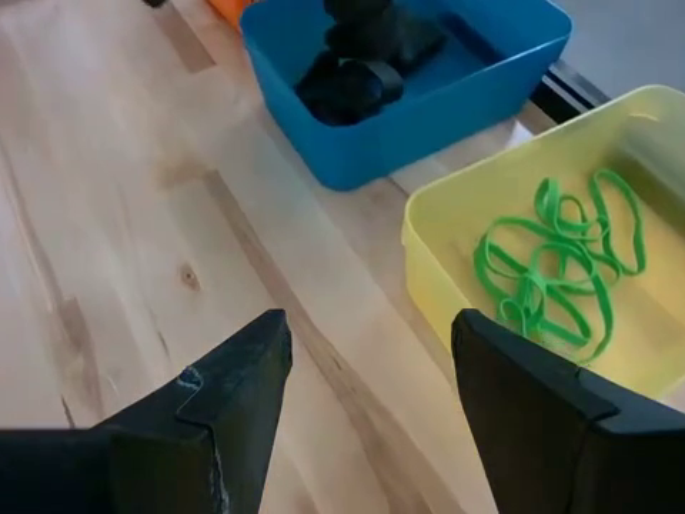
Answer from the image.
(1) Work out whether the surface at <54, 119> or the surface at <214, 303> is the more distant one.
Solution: It would be the surface at <54, 119>.
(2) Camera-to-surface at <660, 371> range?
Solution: 9.4 inches from the camera.
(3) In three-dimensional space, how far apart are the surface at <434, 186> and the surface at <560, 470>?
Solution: Estimated: 6.6 inches.
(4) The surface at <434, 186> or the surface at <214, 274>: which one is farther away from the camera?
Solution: I think the surface at <214, 274>.
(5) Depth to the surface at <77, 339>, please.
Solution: 9.8 inches from the camera.
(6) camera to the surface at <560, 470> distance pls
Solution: Approximately 2.6 inches.
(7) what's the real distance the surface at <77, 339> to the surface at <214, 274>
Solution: It's about 3.2 inches.
